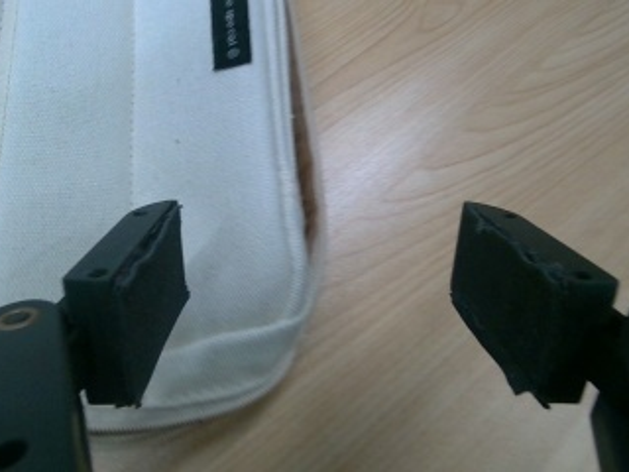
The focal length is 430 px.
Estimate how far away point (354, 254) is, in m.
0.162
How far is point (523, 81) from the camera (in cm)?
19.7
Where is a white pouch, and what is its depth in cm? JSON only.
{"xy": [111, 126], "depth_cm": 17.0}
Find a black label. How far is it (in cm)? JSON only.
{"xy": [236, 50], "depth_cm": 18.5}
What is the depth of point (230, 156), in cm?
17.1
